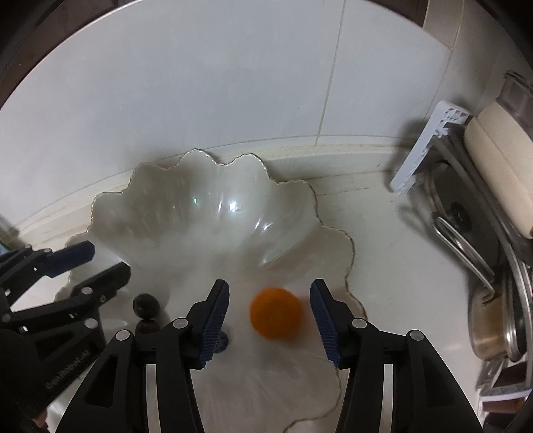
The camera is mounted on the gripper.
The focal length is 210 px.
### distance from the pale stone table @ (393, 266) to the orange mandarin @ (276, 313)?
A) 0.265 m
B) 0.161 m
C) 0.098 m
B

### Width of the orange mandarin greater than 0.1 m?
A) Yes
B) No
B

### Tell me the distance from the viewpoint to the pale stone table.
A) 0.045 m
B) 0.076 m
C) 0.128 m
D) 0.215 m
D

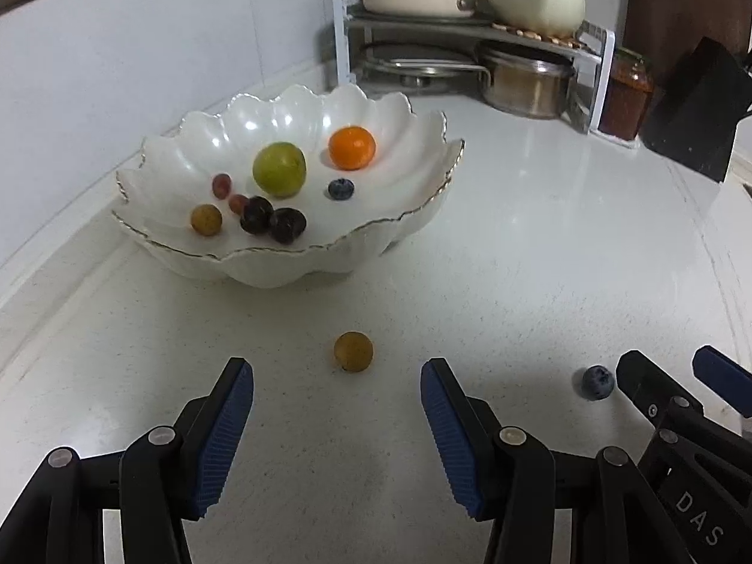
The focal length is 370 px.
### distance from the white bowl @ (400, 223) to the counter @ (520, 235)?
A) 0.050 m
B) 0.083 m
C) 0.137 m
C

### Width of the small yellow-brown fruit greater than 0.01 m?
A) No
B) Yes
B

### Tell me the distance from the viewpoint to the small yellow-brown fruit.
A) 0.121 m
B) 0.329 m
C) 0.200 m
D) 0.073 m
C

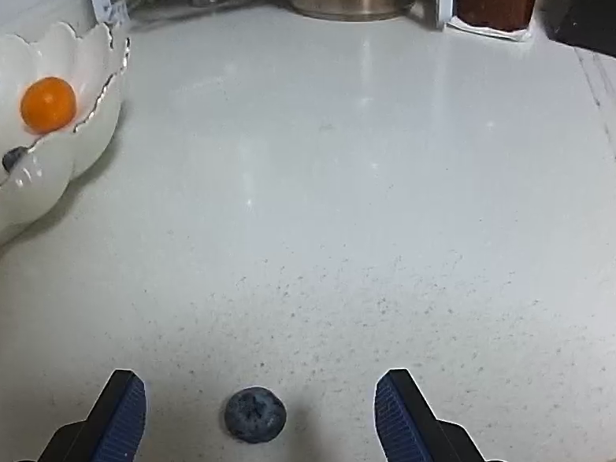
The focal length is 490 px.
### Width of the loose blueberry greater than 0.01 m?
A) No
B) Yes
B

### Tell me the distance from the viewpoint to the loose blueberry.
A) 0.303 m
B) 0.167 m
B

